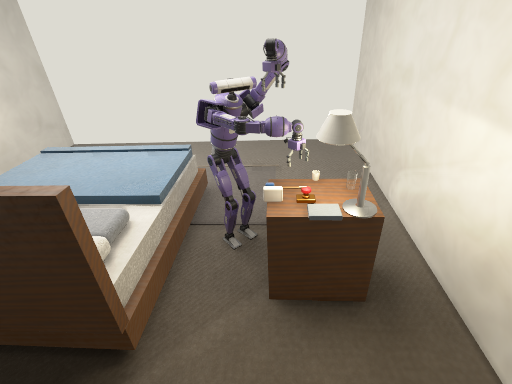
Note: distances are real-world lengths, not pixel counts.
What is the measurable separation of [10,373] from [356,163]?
4.145m

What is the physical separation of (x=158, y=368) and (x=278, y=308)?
0.877 meters

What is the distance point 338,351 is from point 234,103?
5.937ft

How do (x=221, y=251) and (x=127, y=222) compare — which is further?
(x=221, y=251)

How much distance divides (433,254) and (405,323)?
684mm

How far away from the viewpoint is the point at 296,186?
2.067 metres

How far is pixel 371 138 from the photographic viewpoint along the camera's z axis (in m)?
3.808

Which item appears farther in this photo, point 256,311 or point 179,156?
point 179,156

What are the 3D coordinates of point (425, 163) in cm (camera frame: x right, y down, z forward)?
(145.9, -24.5, 241.4)

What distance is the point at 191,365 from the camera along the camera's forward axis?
1.759 meters

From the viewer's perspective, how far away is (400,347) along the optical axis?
70.67 inches

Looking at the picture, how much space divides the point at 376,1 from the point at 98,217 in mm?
4058

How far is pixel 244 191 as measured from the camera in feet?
8.344

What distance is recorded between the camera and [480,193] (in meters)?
1.759

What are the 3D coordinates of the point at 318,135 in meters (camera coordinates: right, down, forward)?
(0.346, -0.312, 1.551)

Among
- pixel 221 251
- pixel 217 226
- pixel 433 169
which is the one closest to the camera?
pixel 433 169

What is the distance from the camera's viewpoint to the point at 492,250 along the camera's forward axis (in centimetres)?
166.3

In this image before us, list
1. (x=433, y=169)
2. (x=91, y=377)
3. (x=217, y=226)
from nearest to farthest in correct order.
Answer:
(x=91, y=377) → (x=433, y=169) → (x=217, y=226)

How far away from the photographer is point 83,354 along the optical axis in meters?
1.851

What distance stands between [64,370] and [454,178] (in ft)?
9.568

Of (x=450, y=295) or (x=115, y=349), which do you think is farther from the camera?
(x=450, y=295)

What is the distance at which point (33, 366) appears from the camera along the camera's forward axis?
1799mm

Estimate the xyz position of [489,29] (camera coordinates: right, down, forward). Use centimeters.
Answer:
(139.5, -97.1, 167.6)
